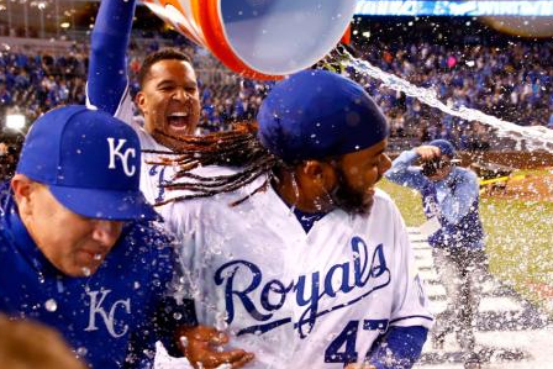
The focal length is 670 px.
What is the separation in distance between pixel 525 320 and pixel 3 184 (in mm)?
5491

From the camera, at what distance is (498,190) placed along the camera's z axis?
588 inches

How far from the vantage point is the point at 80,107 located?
64.7 inches

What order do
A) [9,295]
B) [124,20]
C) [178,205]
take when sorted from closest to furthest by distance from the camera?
1. [9,295]
2. [178,205]
3. [124,20]

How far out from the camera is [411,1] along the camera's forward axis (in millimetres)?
36308

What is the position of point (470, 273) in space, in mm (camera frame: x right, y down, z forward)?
(1528, 698, 5191)

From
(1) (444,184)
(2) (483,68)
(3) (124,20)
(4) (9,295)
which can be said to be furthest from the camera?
(2) (483,68)

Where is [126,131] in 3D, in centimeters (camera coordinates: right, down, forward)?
(-36, -13, 161)

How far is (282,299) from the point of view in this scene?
191cm

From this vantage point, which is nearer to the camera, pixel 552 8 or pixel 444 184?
pixel 444 184

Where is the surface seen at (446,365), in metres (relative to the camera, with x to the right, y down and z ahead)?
(1.32, 1.41, 5.14)

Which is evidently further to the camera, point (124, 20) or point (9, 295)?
point (124, 20)

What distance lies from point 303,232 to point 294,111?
0.38 metres

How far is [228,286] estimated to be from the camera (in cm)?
190

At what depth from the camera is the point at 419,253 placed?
29.7 feet

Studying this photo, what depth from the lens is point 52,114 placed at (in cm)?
159

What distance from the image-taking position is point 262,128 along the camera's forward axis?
1.91 m

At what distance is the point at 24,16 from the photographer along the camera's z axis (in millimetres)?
34678

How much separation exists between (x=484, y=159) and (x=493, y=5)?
1865 centimetres

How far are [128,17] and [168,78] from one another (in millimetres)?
1045

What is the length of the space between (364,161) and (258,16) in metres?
0.52

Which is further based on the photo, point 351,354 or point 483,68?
point 483,68

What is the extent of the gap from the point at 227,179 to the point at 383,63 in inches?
1317
